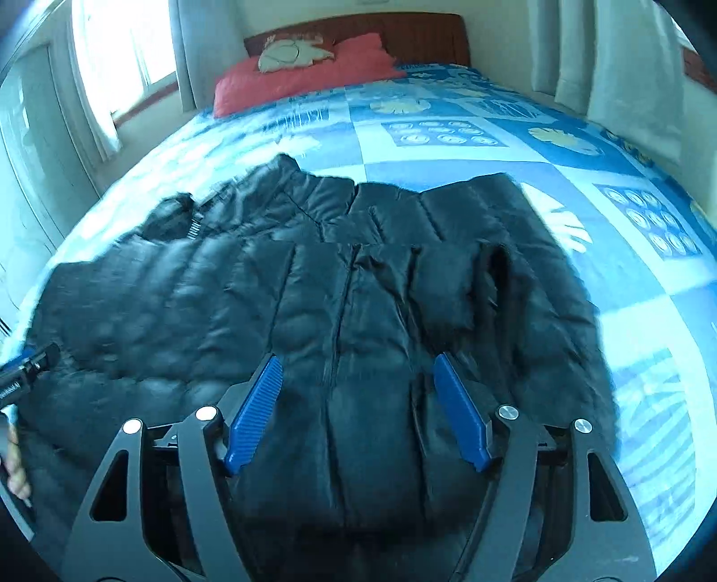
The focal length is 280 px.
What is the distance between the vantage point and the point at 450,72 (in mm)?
904

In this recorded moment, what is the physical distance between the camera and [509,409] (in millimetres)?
69

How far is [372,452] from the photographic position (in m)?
0.096

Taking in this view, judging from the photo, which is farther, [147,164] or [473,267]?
[147,164]

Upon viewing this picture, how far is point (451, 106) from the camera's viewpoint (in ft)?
1.551

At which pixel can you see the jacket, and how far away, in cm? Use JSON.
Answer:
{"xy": [223, 305], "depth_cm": 14.3}

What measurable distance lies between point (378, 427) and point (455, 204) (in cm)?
14.3

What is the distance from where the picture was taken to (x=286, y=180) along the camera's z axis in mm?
244

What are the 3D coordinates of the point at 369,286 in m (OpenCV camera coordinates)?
(0.005, -0.001, 0.143)

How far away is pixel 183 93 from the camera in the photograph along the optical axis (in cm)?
100.2

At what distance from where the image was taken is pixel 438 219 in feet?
0.552

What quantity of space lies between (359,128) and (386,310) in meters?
0.381

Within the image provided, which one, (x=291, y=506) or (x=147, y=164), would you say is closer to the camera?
(x=291, y=506)

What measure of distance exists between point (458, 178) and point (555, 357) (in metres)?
0.213

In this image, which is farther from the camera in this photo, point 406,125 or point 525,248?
point 406,125

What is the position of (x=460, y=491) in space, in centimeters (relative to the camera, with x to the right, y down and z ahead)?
(4.0, 8.0, 8.1)

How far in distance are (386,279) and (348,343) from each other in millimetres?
40

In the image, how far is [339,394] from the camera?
11.3 centimetres
